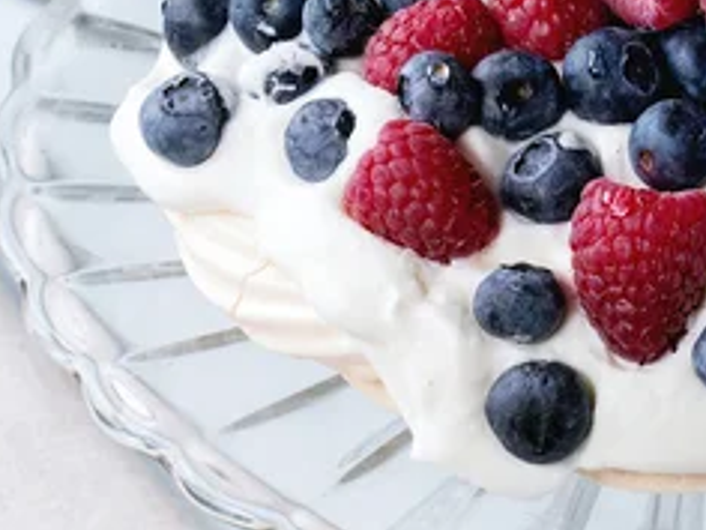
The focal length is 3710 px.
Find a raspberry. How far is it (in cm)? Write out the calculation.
Location: (644, 265)
Opposite edges: (623, 357), (662, 193)
Apparent span = sqrt((662 - 623)^2 + (357 - 193)^2) = 169 px
Physical span: about 2.5 cm
Distance = focal length * physical span / apparent span = 3710 * 2.5 / 169 = 54.9 cm
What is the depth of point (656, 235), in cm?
55.4
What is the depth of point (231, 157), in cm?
59.6
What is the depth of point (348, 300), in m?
0.576
